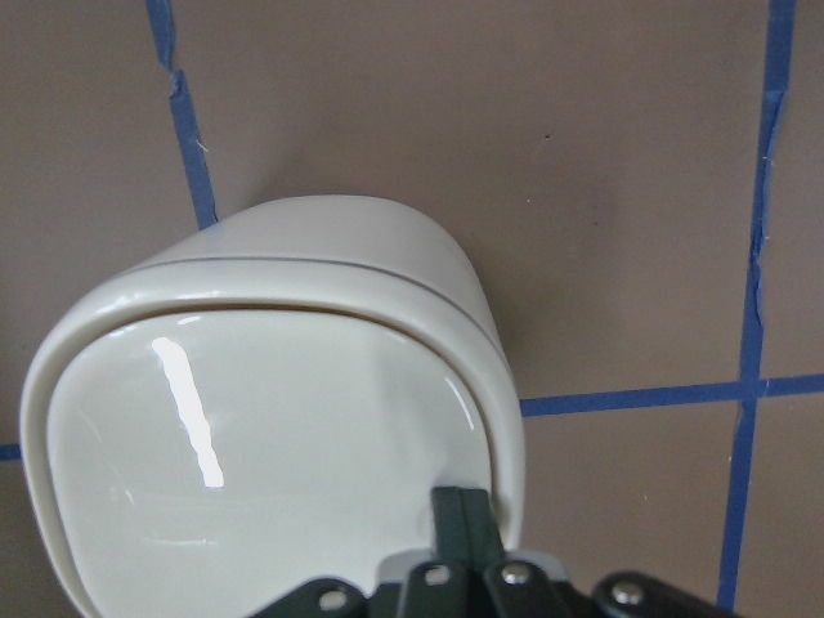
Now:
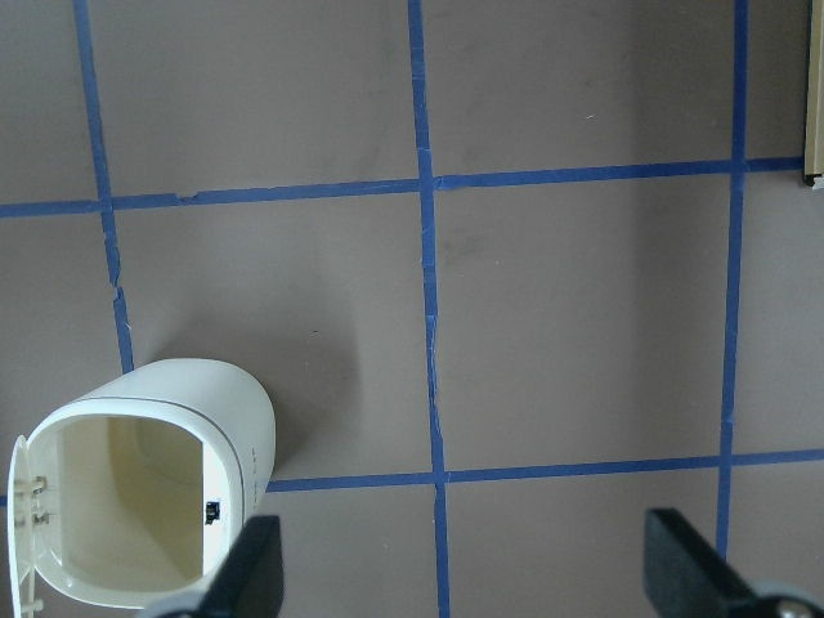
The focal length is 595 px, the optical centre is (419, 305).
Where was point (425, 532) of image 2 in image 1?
[713, 476]
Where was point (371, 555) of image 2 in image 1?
[620, 512]
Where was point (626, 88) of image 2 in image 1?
out of view
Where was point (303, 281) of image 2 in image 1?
[527, 33]
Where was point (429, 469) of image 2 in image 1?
[733, 376]
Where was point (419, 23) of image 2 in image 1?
out of view
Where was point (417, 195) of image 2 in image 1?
out of view
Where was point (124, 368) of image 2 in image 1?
[201, 223]
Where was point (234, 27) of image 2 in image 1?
out of view
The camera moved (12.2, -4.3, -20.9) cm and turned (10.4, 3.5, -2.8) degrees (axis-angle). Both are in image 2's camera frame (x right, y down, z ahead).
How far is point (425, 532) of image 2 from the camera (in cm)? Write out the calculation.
Same point in image 1: (713, 476)
Lens distortion: small
Corrected for the turn = (713, 476) rotated by (-10.4, -3.5, 2.8) degrees = (677, 608)
Disparity in x = 677 - 425 = 252 px
Pixels from centre = 677 - 419 = 258 px
Depth = (focal length * move right - pixels from centre * move ahead) / disparity = (595 * 12.2 - 258 * (-20.9)) / 252 = (7259 - (-5392.2)) / 252 = 12651.2 / 252 = 50.2 cm
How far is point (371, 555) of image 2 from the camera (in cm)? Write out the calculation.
Same point in image 1: (620, 512)
Lens distortion: small
Corrected for the turn = (620, 512) rotated by (-10.4, -3.5, 2.8) degrees = (582, 647)
Disparity in x = 582 - 371 = 211 px
Pixels from centre = 582 - 419 = 163 px
Depth = (focal length * move right - pixels from centre * move ahead) / disparity = (595 * 12.2 - 163 * (-20.9)) / 211 = (7259 - (-3406.7)) / 211 = 10665.7 / 211 = 50.5 cm
